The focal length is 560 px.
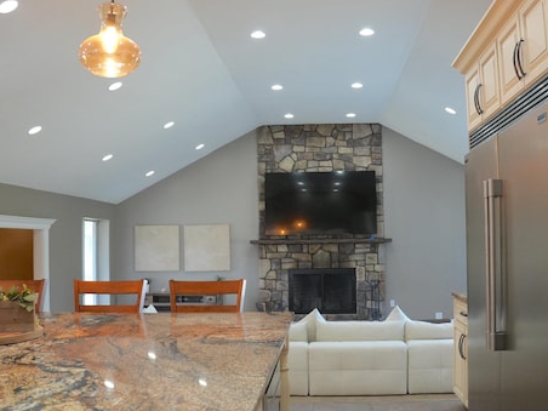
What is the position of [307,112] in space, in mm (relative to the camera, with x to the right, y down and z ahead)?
(541, -1505, 8935)

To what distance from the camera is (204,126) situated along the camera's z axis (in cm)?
847

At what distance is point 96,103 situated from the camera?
5818 millimetres

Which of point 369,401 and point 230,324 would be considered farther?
point 369,401

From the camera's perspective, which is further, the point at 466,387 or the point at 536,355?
the point at 466,387

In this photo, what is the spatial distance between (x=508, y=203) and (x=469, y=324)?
1.11 meters

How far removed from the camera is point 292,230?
9.67 m

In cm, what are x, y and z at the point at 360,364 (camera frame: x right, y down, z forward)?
(74, 136, 475)

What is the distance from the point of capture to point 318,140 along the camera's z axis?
997cm

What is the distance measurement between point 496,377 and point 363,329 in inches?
83.2

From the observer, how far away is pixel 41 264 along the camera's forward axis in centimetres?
775

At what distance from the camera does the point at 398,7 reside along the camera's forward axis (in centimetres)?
473

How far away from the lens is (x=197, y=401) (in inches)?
56.4

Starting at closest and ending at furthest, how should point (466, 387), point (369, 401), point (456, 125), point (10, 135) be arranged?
1. point (466, 387)
2. point (369, 401)
3. point (10, 135)
4. point (456, 125)

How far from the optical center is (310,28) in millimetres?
5253

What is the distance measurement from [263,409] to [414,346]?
3148 mm

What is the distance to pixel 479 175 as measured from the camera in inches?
120

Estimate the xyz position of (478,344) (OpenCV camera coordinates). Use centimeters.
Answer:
(118, 81, 317)

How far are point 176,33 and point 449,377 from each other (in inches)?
155

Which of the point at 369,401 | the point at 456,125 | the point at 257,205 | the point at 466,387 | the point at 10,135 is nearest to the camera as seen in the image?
the point at 466,387

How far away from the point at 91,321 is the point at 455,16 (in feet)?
12.0

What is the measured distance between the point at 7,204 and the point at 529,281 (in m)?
6.22

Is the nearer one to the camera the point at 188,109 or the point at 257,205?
the point at 188,109
